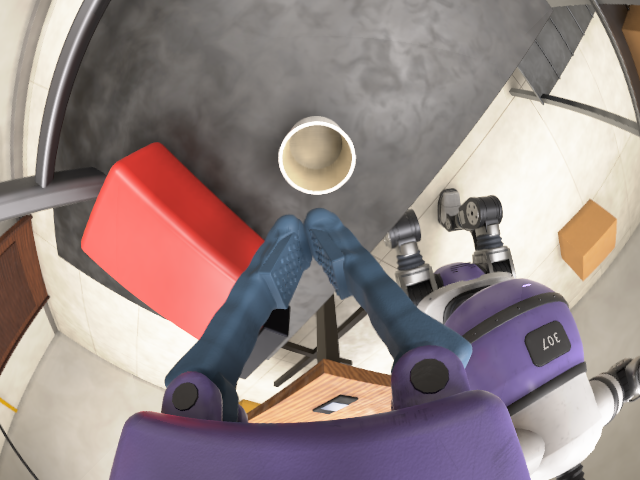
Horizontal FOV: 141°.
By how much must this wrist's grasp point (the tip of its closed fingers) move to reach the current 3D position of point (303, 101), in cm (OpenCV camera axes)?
(-1.2, -15.0, 12.3)

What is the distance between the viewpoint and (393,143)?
0.942 feet

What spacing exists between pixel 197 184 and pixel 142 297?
168 millimetres

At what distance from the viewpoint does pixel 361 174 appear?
1.014ft

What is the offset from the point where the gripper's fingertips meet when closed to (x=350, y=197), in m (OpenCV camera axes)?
(0.045, -0.051, 0.190)

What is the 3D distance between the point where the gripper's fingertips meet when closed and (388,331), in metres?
0.076

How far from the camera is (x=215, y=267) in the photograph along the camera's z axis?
25.6 centimetres

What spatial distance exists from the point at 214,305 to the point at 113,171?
19.0 cm

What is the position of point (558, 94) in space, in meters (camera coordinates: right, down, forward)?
(1.290, -0.787, 0.817)

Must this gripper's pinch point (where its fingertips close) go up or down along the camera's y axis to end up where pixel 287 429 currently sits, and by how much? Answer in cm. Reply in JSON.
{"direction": "down", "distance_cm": 3.8}

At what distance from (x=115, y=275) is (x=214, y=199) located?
0.170 m

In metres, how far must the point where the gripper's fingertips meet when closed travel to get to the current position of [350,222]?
0.217

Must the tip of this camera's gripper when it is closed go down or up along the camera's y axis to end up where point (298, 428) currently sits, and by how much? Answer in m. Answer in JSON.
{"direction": "down", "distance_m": 0.037}

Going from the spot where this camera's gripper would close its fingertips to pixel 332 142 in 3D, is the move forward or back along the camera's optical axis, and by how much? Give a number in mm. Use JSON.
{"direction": "forward", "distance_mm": 145}

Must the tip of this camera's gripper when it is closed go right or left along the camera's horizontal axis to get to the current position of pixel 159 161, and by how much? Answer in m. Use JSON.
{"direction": "left", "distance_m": 0.176}

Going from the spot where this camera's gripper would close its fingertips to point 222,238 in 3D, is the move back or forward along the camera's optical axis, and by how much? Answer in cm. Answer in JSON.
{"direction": "forward", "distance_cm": 13.9}

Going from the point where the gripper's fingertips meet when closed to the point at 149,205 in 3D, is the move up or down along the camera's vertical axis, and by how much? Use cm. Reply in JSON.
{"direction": "up", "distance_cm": 3.0}

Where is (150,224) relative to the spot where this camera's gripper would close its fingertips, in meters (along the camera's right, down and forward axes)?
(-0.166, -0.013, 0.089)

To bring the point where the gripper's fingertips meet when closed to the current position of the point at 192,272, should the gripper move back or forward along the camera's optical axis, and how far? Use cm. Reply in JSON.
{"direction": "forward", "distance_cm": 12.4}

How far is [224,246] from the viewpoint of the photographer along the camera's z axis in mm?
270
